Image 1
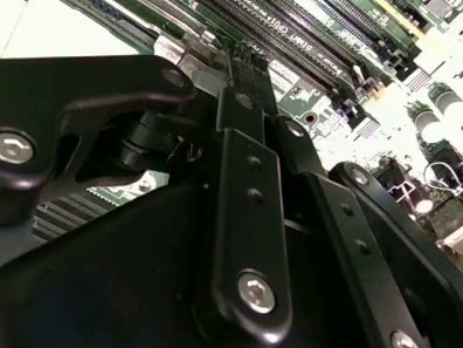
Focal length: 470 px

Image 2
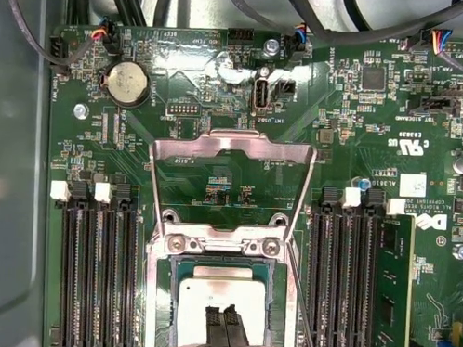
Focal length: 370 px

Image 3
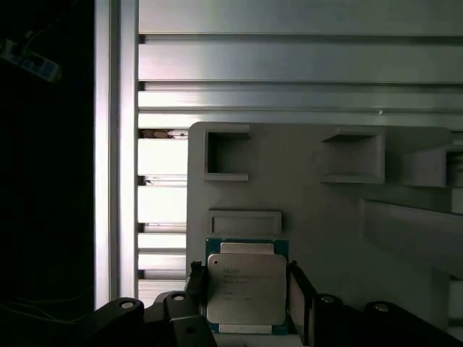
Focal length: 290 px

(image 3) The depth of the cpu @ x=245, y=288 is 15.1 cm.
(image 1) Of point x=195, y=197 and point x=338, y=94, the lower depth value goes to point x=195, y=197.
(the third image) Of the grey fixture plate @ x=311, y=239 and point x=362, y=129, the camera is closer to point x=362, y=129.
